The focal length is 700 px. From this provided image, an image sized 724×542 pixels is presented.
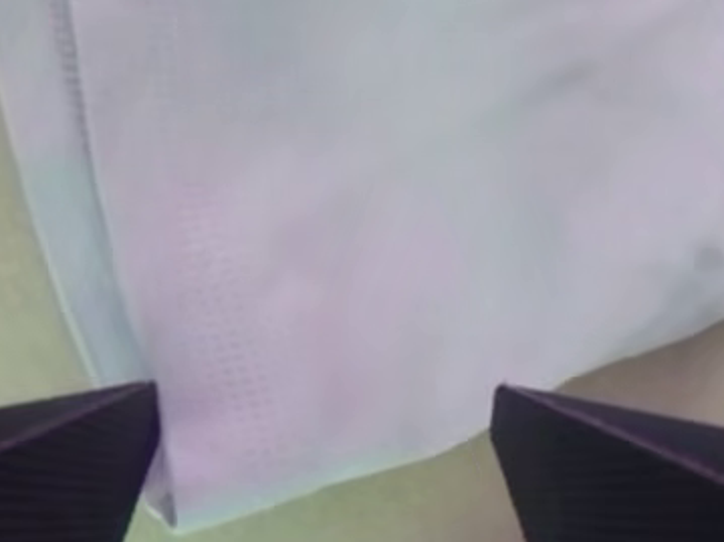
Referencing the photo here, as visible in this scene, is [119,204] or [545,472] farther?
[119,204]

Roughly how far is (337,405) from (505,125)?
6.9 cm

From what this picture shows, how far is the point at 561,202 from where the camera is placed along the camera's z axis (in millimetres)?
155

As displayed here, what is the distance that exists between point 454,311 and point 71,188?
83 millimetres

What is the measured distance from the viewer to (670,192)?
0.165m

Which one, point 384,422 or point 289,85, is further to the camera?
point 384,422

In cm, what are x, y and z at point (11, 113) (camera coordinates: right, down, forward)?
(-5.9, -2.6, 10.5)

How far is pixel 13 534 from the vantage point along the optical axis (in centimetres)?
6.2

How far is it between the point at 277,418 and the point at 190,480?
0.023 meters

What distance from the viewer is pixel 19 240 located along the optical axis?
11.2cm

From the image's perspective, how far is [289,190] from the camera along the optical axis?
0.129 meters

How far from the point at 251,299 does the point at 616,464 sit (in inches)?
3.11

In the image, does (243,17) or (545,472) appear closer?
(545,472)

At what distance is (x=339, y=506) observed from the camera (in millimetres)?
159

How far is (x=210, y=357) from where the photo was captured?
131 millimetres

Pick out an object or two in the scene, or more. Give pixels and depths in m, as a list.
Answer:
- t-shirt (454, 71): 0.135 m

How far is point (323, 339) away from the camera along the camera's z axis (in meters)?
0.139

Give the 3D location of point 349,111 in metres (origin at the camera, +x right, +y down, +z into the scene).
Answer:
(-0.002, -0.030, 0.129)
